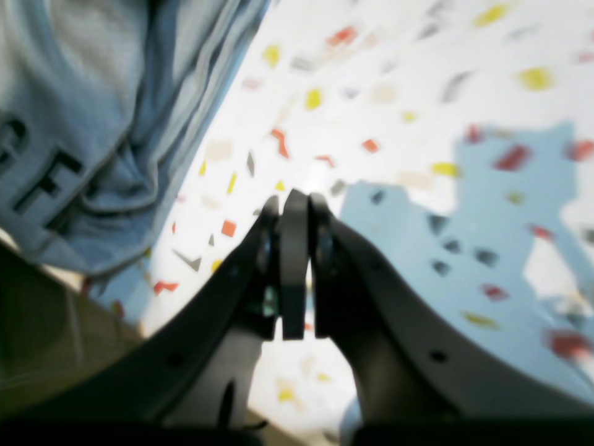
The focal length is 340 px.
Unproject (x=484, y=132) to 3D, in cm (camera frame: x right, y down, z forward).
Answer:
(8.6, -4.1, 15.4)

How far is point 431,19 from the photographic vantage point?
0.164m

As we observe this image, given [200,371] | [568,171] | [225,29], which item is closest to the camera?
[200,371]

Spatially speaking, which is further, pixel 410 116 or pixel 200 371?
pixel 410 116

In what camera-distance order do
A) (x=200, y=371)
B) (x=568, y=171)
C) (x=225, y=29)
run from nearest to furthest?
(x=200, y=371) < (x=568, y=171) < (x=225, y=29)

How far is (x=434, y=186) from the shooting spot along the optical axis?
16.3 cm

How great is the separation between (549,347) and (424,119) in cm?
11.7

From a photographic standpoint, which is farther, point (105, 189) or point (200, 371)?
point (105, 189)

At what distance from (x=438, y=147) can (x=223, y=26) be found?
0.143 m

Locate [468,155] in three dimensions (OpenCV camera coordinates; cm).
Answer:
(8.0, -3.2, 15.7)

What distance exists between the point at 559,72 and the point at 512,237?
0.074 meters

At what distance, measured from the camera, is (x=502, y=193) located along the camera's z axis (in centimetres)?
15.2

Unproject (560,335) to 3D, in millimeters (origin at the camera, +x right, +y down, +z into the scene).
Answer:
(113, 48, 143)

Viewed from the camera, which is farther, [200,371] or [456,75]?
[456,75]

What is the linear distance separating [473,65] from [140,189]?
205mm

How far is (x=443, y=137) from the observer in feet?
0.527

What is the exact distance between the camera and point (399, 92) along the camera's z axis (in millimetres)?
169

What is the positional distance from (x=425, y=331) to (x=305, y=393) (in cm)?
14.4

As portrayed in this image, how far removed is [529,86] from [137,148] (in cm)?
22.4

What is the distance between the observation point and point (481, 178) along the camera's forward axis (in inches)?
6.11

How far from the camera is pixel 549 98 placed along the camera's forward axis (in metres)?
0.145

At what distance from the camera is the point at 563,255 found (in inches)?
5.66

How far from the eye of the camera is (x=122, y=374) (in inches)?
2.17
